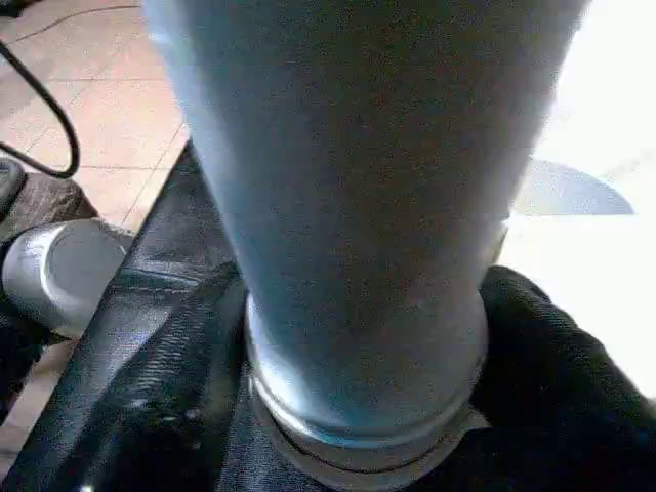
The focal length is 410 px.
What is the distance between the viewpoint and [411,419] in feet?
0.267

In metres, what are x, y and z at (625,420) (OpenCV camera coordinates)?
(0.043, 0.025, 0.058)

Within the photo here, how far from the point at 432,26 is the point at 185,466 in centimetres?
6.6

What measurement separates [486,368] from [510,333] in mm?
11

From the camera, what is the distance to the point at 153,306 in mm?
165

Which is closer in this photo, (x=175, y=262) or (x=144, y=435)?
(x=144, y=435)

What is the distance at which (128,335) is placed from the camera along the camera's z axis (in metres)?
0.158

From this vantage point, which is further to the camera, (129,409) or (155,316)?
(155,316)

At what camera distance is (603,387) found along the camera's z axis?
63mm

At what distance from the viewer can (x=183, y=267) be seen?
0.176 m

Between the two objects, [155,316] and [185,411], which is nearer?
[185,411]

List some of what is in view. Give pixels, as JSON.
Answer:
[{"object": "leg", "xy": [359, 205]}]

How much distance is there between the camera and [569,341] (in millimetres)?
71

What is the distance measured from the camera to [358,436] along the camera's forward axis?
8.3 cm

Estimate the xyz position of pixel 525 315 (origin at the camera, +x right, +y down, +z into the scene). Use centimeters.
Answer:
(3.8, 1.3, 7.9)

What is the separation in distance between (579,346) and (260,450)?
10.6 centimetres

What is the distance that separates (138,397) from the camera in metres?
0.061
